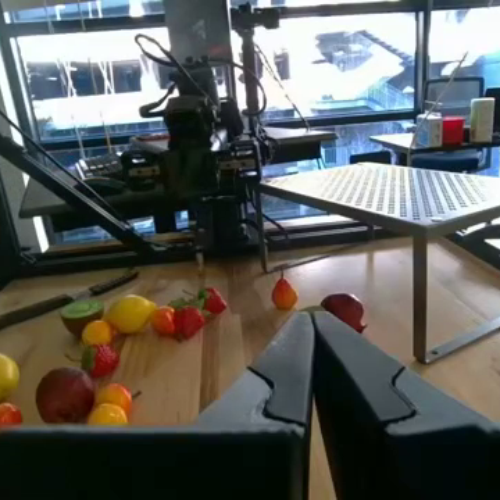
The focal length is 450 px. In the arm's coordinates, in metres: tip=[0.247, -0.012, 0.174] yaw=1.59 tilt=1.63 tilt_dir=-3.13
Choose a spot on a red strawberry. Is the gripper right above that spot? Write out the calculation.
Red strawberry: pixel (100, 361)
Where the gripper would land: below the picture
Error right in the picture ≈ -0.193 m
Error up in the picture ≈ 0.285 m
Picture right, in the arm's axes = (cos(yaw), sin(yaw)) = (cos(1.59), sin(1.59)) = (-0.019, 1.000)
Picture up, in the arm's axes = (-sin(yaw), cos(yaw)) = (-1.000, -0.019)
Move = error right × picture right + error up × picture up = -0.193 × (-0.019, 1.000) + 0.285 × (-1.000, -0.019) = (-0.281, -0.198) m
Goal = tip + move = (0.247, -0.012) + (-0.281, -0.198) = (-0.034, -0.210) m
Length of the move = √((-0.281)² + (-0.198)²) = 0.344 m
Lined up (within 0.02 m)? 0.344 ≥ 0.02, so no
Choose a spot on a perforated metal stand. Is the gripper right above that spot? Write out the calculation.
Perforated metal stand: pixel (424, 203)
Where the gripper would land: below the picture
Error right in the picture ≈ 0.135 m
Error up in the picture ≈ 0.340 m
Picture right, in the arm's axes = (cos(yaw), sin(yaw)) = (cos(1.59), sin(1.59)) = (-0.019, 1.000)
Picture up, in the arm's axes = (-sin(yaw), cos(yaw)) = (-1.000, -0.019)
Move = error right × picture right + error up × picture up = 0.135 × (-0.019, 1.000) + 0.340 × (-1.000, -0.019) = (-0.343, 0.129) m
Goal = tip + move = (0.247, -0.012) + (-0.343, 0.129) = (-0.096, 0.117) m
Length of the move = √((-0.343)² + 0.129²) = 0.366 m
Lined up (within 0.02 m)? 0.366 ≥ 0.02, so no
